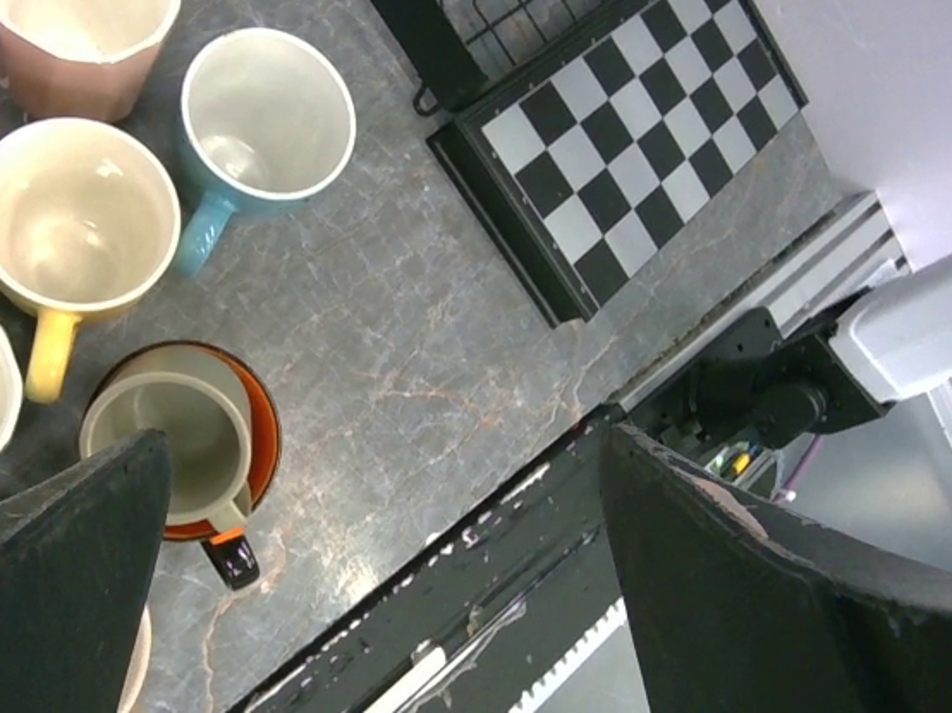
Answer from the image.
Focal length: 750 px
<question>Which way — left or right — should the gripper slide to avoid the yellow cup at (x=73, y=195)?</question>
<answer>Right.</answer>
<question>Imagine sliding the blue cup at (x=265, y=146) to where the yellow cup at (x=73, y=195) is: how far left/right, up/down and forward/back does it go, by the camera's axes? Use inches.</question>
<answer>Left by 3.3 inches, down by 1.6 inches and back by 2.4 inches.</answer>
